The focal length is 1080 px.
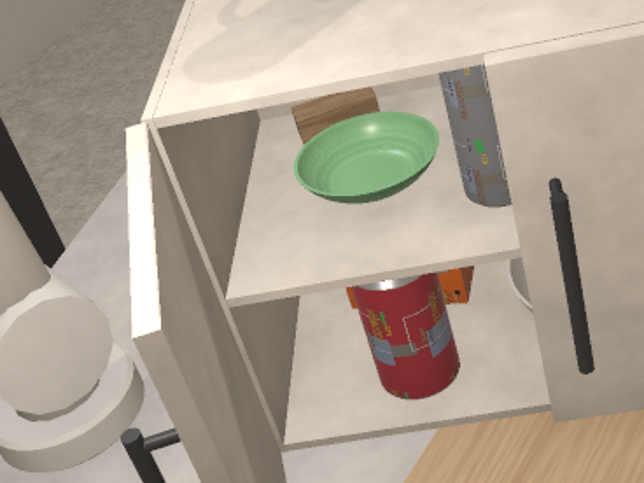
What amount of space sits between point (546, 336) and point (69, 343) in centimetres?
37.4

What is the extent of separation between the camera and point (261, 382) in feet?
2.687

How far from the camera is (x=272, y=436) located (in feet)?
2.705

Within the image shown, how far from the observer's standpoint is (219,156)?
81.2 centimetres

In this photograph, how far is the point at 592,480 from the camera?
75.5 cm

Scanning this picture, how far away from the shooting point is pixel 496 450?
31.46 inches

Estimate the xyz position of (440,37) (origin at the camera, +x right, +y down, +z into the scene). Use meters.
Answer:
(0.074, -0.128, 0.667)

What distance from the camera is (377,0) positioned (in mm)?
735

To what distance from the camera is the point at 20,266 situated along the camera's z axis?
0.839 m

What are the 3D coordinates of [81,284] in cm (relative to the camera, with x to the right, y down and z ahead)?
(-24.5, 4.3, 111.9)

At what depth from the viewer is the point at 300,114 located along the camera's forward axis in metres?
0.895
